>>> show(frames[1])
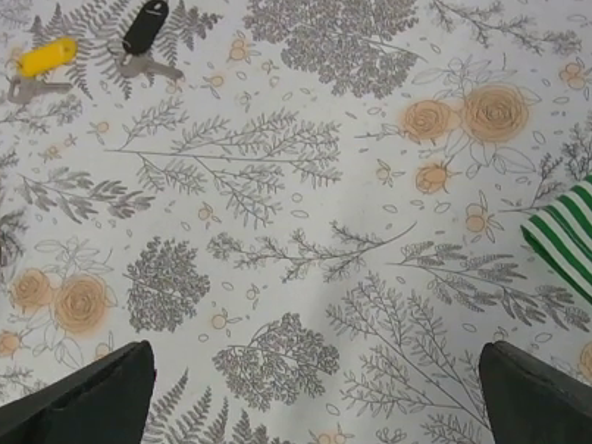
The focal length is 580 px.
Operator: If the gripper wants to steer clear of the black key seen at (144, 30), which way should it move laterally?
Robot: Right.
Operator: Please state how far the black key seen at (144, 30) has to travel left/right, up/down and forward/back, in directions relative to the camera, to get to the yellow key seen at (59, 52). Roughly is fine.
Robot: Left 67 millimetres; down 11 millimetres; forward 12 millimetres.
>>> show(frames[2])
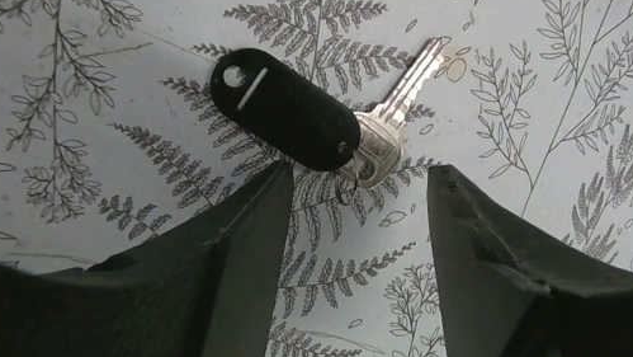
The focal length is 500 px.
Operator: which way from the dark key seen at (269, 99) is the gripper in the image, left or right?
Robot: Right.
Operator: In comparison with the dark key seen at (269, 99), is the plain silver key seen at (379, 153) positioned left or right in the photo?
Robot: Right.
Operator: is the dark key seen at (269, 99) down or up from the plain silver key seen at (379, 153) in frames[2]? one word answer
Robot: Up.
